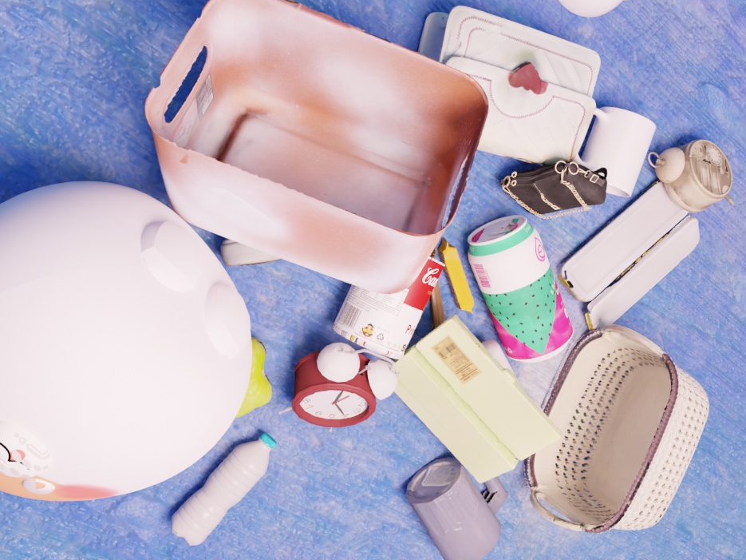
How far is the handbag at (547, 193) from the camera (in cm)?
85.7
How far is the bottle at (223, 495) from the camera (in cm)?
80.2
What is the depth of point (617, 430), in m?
0.860
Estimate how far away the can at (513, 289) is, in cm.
88.1
